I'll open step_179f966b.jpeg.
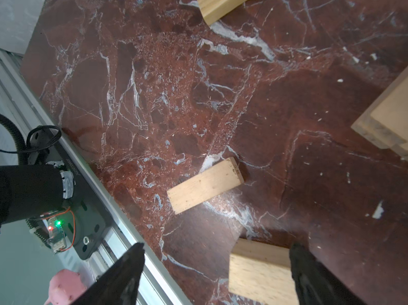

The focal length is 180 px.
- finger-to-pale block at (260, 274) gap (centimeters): 6.1
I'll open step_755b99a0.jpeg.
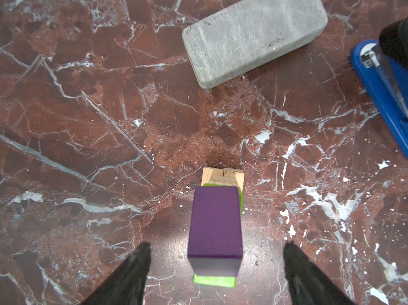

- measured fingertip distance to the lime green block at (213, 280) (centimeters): 4.1
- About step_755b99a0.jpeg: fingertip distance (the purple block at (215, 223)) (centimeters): 1.4
